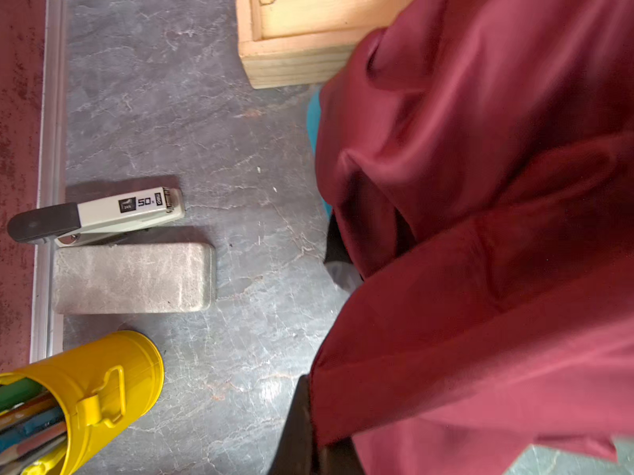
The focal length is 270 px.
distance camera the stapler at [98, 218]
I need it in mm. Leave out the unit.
263
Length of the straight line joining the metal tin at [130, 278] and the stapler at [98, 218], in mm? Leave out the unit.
63
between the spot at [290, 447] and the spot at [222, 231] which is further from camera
spot at [222, 231]
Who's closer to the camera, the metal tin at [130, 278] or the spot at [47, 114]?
metal tin at [130, 278]
